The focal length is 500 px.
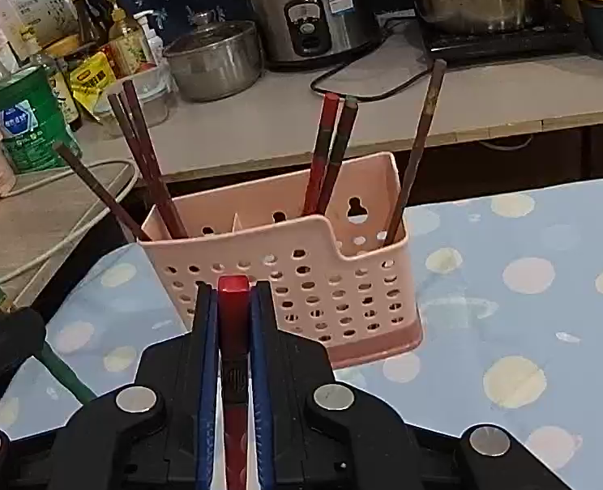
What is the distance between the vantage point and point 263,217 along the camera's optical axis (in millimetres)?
391

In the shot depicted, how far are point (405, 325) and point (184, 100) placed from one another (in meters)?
0.728

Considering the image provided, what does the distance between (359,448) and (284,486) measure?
0.47 inches

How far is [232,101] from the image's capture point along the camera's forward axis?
0.864m

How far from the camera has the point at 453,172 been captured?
0.734 meters

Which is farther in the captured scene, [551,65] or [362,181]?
[551,65]

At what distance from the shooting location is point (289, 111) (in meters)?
0.767

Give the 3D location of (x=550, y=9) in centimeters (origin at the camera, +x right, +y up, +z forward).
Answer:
(44.0, 37.9, 71.3)

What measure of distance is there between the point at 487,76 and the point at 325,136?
0.537 metres

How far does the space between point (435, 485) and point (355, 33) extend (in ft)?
2.957

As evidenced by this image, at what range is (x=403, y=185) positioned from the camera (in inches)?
13.85

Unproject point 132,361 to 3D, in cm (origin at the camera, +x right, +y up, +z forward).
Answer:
(-15.7, -11.4, 45.1)

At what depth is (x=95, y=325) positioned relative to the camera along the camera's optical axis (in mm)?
505

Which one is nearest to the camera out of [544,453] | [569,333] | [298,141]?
[544,453]

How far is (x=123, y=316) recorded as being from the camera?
0.510m

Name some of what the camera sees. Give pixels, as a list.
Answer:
- red chopstick [233, 443]

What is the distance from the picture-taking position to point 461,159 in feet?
2.357

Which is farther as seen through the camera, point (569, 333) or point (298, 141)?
point (298, 141)
